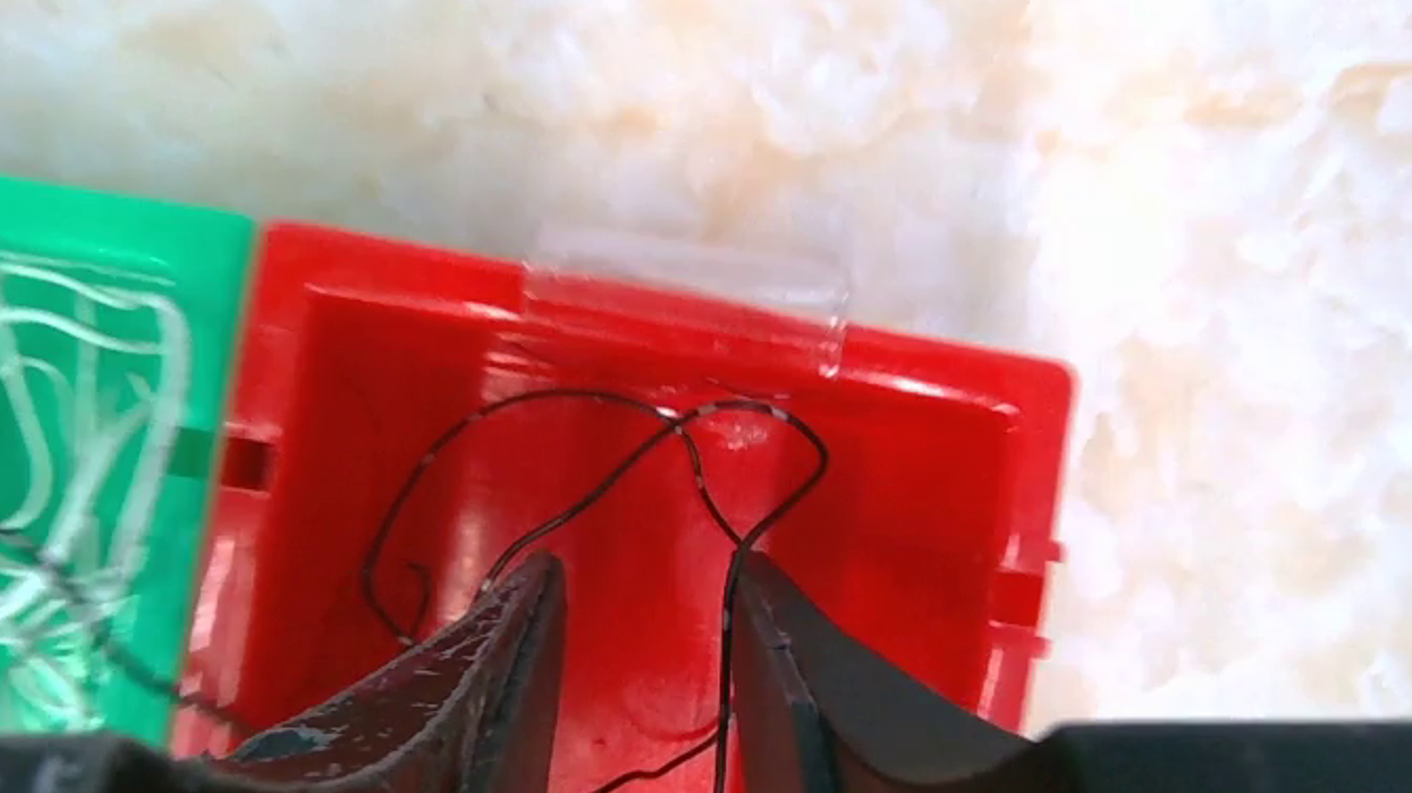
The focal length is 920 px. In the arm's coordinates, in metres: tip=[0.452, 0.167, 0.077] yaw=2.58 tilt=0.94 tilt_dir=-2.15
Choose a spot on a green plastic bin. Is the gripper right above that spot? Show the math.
Green plastic bin: pixel (129, 245)
Spot straight below the gripper: (649, 549)
Gap right in the picture: about -0.074 m
Gap up in the picture: about 0.047 m
Picture right, in the arm's axes = (cos(yaw), sin(yaw)) = (cos(2.58), sin(2.58)) = (-0.846, 0.533)
Picture up, in the arm's axes = (-sin(yaw), cos(yaw)) = (-0.533, -0.846)
Move = gap right * picture right + gap up * picture up = -0.074 * (-0.846, 0.533) + 0.047 * (-0.533, -0.846) = (0.038, -0.079) m
Goal = tip + move = (0.452, 0.167) + (0.038, -0.079) = (0.490, 0.088) m
Distance to move = sqrt(0.038^2 + (-0.079)^2) = 0.088 m
Lined up (within 0.02 m)? 0.088 >= 0.02, so no
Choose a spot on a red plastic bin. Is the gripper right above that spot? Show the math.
Red plastic bin: pixel (395, 330)
Spot straight below the gripper: (649, 549)
Gap right in the picture: about -0.038 m
Gap up in the picture: about 0.035 m
Picture right, in the arm's axes = (cos(yaw), sin(yaw)) = (cos(2.58), sin(2.58)) = (-0.846, 0.533)
Picture up, in the arm's axes = (-sin(yaw), cos(yaw)) = (-0.533, -0.846)
Move = gap right * picture right + gap up * picture up = -0.038 * (-0.846, 0.533) + 0.035 * (-0.533, -0.846) = (0.013, -0.050) m
Goal = tip + move = (0.452, 0.167) + (0.013, -0.050) = (0.465, 0.117) m
Distance to move = sqrt(0.013^2 + (-0.050)^2) = 0.052 m
Lined up (within 0.02 m)? 0.052 >= 0.02, so no
